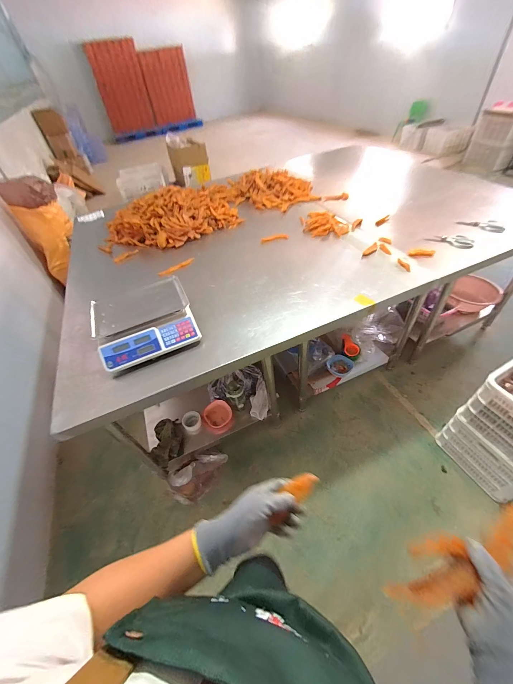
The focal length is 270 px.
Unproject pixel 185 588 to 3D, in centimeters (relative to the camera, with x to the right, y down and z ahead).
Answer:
(-9.2, 32.0, 35.1)

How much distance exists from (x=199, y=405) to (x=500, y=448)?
4.408 ft

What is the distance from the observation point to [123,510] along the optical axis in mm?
1379

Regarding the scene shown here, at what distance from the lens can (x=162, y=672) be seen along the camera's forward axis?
19.1cm

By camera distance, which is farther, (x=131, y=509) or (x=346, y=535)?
(x=131, y=509)

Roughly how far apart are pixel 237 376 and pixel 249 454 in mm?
434

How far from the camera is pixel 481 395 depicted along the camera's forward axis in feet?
3.523

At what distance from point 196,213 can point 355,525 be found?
1741mm

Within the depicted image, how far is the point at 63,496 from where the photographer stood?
146.0 cm

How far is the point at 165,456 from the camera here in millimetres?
1279

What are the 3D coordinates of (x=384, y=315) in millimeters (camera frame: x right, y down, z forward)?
(797, -164, 1691)

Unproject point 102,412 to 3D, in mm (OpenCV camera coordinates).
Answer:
(-477, 218, 843)

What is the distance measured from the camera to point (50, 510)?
1453 millimetres

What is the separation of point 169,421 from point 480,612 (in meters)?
1.247

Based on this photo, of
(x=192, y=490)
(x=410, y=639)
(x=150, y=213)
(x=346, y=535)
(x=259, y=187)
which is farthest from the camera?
(x=259, y=187)

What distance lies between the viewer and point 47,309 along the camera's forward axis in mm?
2099

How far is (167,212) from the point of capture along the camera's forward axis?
1480mm

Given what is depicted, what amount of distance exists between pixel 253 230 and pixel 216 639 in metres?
1.548

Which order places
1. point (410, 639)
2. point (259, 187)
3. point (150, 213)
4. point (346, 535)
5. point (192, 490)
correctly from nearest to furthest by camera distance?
point (410, 639), point (346, 535), point (192, 490), point (150, 213), point (259, 187)

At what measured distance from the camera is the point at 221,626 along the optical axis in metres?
0.236

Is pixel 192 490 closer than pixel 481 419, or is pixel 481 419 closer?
pixel 481 419

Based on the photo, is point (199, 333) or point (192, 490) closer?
point (199, 333)

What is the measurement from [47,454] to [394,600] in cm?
173.9
